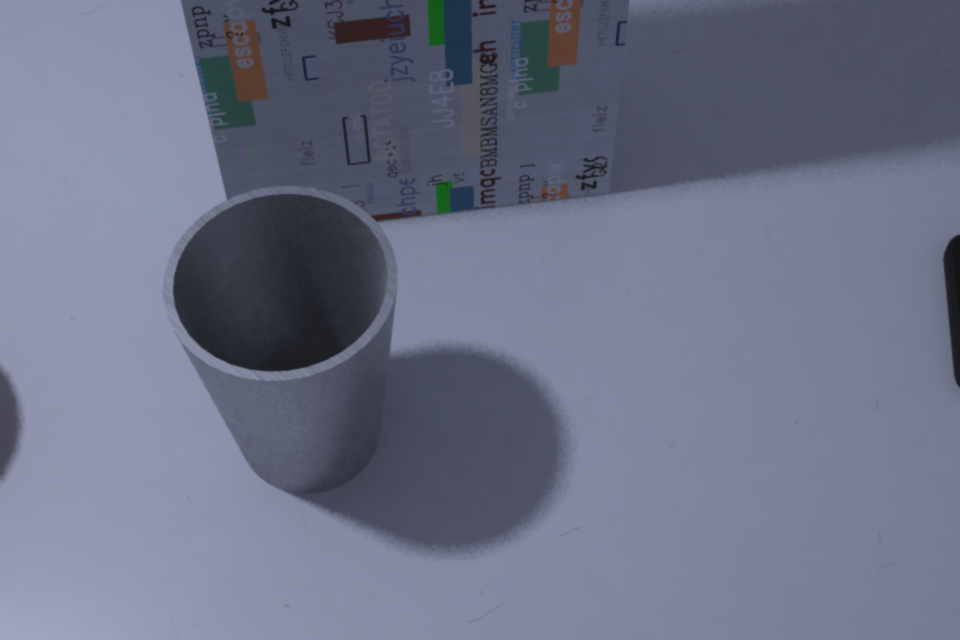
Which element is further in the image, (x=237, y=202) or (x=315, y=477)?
(x=315, y=477)

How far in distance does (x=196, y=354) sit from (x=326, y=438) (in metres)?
0.059

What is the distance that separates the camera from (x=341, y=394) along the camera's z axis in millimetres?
469

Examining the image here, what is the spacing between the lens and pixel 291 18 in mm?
496

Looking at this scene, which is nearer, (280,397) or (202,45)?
(280,397)

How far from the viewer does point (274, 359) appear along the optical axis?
54.1cm

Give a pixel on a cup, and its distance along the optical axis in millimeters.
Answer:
[288, 314], 527 millimeters

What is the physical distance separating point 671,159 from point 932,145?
102 millimetres

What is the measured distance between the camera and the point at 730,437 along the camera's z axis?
21.34 inches

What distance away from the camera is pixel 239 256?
0.497 m

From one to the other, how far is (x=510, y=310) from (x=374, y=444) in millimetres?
76

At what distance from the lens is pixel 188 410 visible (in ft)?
1.800

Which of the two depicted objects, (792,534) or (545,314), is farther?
(545,314)

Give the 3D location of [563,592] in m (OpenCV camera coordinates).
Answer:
(0.027, 0.089, 0.512)

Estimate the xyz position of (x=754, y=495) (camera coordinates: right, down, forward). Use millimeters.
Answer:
(92, 59, 530)

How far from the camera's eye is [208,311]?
0.496 m

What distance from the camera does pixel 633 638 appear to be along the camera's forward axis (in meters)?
0.503

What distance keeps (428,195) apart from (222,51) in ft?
0.357
